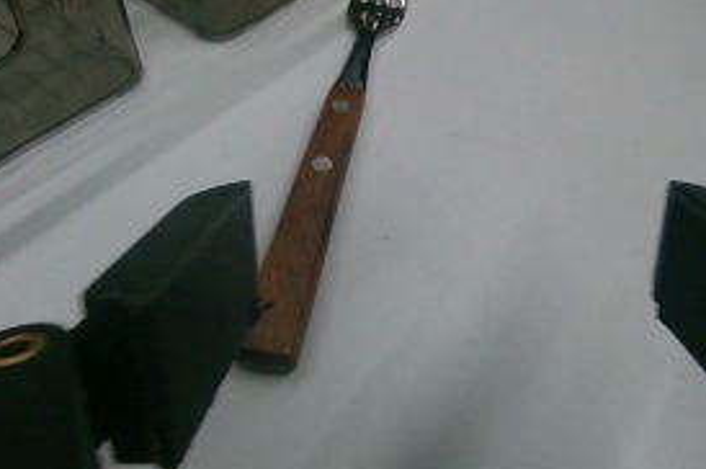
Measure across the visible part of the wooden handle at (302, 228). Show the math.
Real span ≈ 1.4 cm
Endpoints: (279, 223), (329, 235)
Span in the image = sqrt((329 - 279)^2 + (235 - 223)^2) = 51 px
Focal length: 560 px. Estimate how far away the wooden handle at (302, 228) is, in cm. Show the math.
Depth = focal length * real span / span in the image = 560 * 1.4 / 51 = 15.4 cm
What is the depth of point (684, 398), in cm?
14.8
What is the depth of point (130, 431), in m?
0.07
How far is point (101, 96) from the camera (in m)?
0.19
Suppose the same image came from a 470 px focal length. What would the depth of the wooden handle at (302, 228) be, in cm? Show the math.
Depth = focal length * real span / span in the image = 470 * 1.4 / 51 = 12.9 cm
